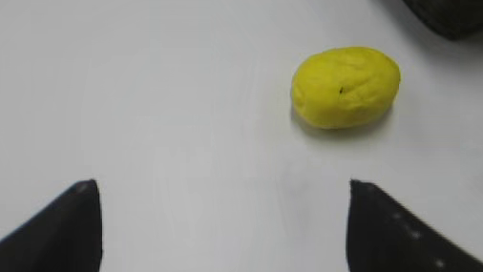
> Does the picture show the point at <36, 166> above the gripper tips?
Yes.
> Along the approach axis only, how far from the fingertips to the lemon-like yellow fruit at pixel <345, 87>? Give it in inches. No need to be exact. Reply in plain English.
Only counting the approach direction, the lemon-like yellow fruit at pixel <345, 87> is forward of the fingertip plane by 8 inches.
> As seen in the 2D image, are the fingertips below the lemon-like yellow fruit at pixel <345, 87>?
Yes.
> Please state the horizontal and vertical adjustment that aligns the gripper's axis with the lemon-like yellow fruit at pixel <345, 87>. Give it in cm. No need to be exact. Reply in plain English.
In the gripper frame, pointing the fingers straight at the lemon-like yellow fruit at pixel <345, 87> calls for a shift of 9 centimeters to the right and 4 centimeters down.
